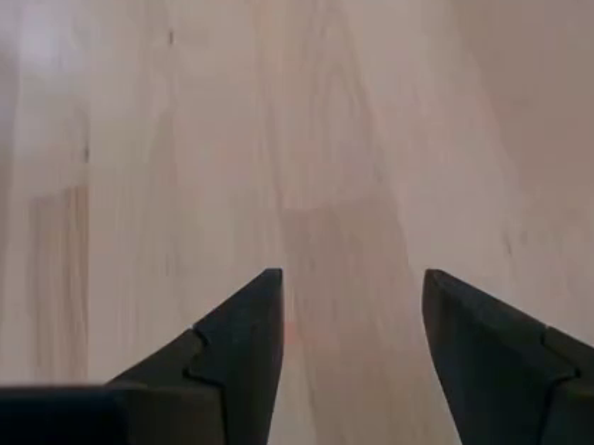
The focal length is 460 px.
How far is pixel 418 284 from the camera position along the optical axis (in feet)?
0.562

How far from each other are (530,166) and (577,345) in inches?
4.82

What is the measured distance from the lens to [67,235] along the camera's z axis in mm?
227

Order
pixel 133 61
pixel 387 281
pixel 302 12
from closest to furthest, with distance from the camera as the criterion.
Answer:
pixel 387 281 → pixel 302 12 → pixel 133 61

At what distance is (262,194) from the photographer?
20.3 centimetres

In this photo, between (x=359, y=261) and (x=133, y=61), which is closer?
(x=359, y=261)

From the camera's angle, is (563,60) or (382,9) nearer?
(563,60)

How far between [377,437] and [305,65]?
0.162 metres

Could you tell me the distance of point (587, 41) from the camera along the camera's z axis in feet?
0.592

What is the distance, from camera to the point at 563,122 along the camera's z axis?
17.4 centimetres

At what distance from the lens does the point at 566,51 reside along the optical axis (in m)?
0.182

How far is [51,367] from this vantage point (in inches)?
8.13

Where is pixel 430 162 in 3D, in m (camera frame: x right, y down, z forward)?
(0.054, -0.025, 0.185)

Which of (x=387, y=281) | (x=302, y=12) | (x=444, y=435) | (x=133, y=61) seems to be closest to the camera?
(x=444, y=435)

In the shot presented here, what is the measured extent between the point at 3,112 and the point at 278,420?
0.233 meters

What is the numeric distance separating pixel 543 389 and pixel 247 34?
0.715 feet

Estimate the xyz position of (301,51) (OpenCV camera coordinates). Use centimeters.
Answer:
(0.2, -8.3, 22.0)

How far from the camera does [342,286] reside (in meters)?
0.180

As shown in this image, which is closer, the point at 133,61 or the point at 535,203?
the point at 535,203

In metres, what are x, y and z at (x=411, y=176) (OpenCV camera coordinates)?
(0.047, -0.019, 0.185)

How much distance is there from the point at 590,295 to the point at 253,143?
14.8 cm

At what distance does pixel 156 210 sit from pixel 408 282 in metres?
0.119

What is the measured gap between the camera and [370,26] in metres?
0.213
